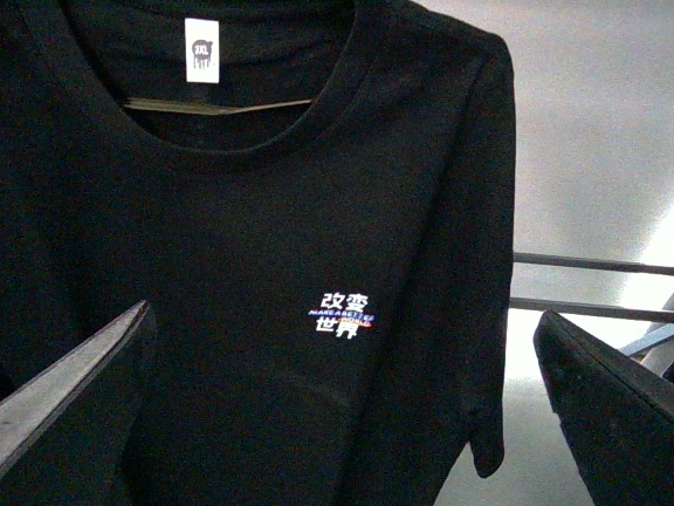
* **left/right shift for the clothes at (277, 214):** Left: 0.023 m
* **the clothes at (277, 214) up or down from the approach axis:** Down
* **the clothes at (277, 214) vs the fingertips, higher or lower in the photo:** Higher
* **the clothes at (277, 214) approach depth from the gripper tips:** 0.187 m
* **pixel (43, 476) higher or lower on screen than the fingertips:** Lower
